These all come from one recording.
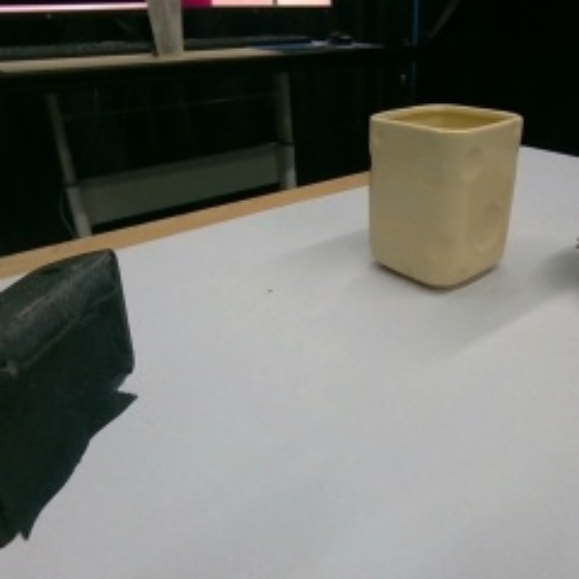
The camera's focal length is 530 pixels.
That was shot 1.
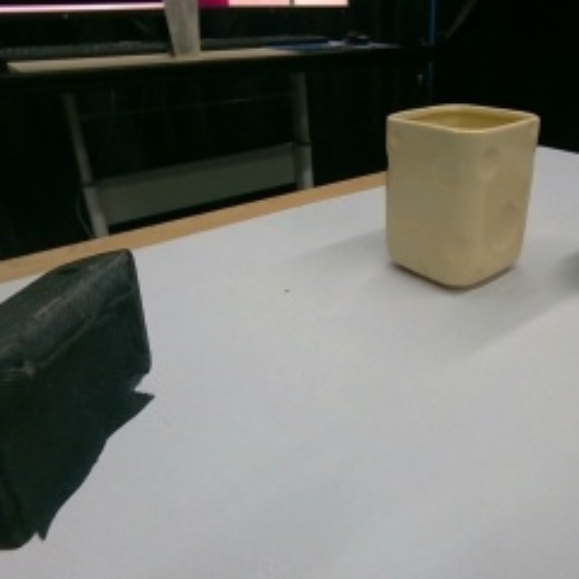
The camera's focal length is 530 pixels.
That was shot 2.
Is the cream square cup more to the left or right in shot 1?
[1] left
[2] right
[2]
